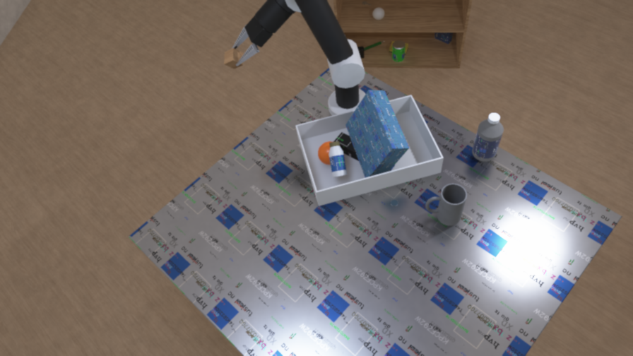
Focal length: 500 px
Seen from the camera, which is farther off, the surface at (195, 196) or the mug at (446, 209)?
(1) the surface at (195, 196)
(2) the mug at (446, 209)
1

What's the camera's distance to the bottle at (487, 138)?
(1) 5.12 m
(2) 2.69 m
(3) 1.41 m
3

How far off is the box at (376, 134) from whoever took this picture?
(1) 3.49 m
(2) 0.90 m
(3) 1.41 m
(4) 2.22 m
3

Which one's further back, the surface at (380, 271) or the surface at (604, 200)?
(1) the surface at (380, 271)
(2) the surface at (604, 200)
2

